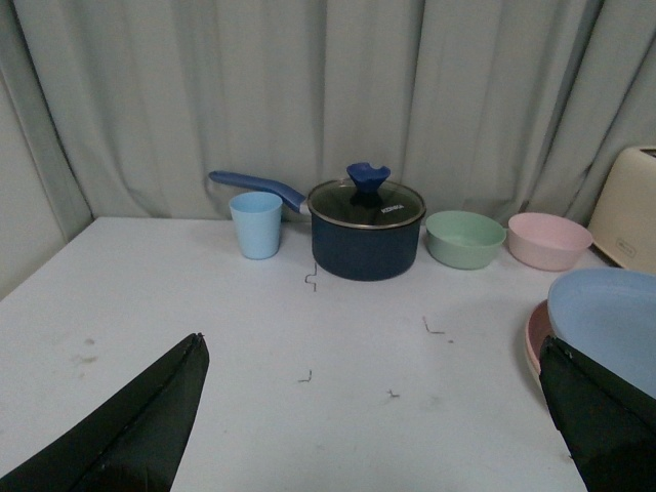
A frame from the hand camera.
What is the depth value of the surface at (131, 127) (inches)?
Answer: Roughly 24.2 in from the viewpoint.
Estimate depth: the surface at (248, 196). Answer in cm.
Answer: 62.1 cm from the camera.
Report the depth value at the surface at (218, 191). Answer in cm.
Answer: 67.8 cm or so.
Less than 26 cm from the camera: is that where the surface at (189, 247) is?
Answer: no
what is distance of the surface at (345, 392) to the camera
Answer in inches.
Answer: I'd say 16.2 in.
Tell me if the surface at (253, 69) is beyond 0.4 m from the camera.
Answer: yes
